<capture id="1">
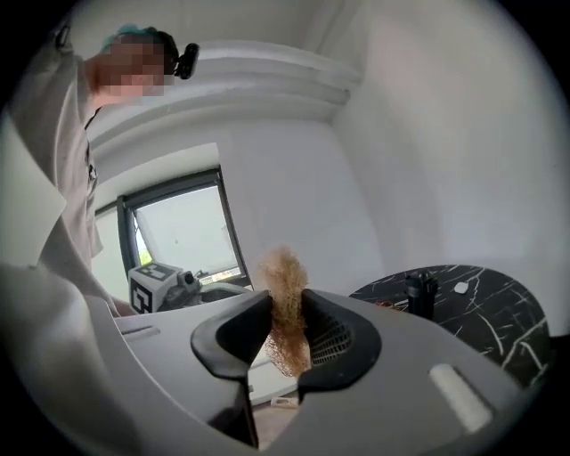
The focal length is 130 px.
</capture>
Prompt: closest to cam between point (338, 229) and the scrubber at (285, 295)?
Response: Pretty sure it's the scrubber at (285, 295).

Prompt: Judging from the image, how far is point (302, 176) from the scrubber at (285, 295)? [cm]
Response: Roughly 86.9 centimetres in a straight line.

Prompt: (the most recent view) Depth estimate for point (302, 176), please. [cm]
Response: Around 87.1 centimetres.

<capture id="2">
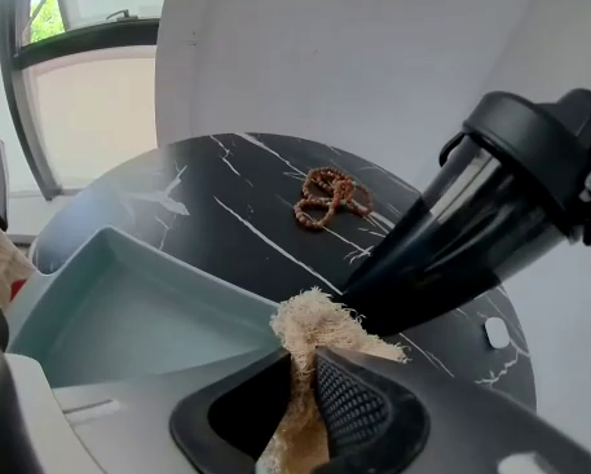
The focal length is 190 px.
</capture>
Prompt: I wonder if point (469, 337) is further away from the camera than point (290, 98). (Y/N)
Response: N

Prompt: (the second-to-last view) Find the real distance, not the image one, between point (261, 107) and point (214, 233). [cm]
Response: ~106.4 centimetres

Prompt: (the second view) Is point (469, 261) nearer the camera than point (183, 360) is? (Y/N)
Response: Y

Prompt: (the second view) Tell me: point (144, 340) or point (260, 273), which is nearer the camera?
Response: Point (144, 340).

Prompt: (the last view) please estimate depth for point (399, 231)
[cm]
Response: 12.9 centimetres from the camera.

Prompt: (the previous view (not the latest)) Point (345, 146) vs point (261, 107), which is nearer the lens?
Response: Point (261, 107) sits closer.

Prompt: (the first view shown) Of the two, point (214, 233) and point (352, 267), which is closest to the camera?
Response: The nearer one is point (352, 267).

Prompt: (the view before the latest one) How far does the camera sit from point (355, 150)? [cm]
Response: Point (355, 150) sits about 93.0 centimetres away.

